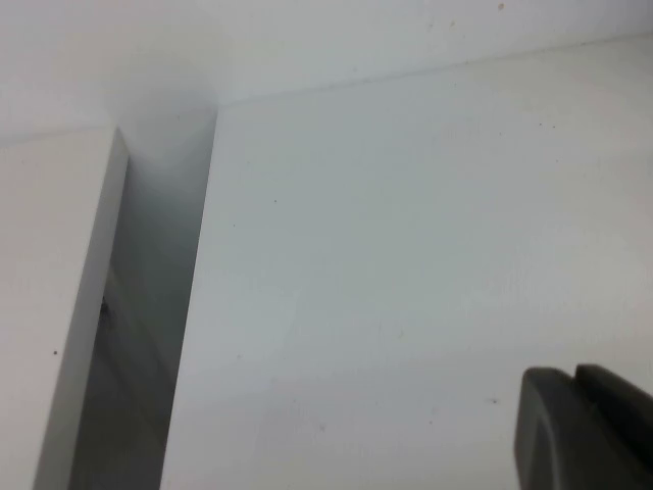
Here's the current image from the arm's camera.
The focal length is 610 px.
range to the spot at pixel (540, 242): 0.365 m
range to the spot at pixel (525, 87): 0.502 m
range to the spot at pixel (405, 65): 0.513 m
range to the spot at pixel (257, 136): 0.508 m
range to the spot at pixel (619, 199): 0.383 m
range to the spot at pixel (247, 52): 0.492 m
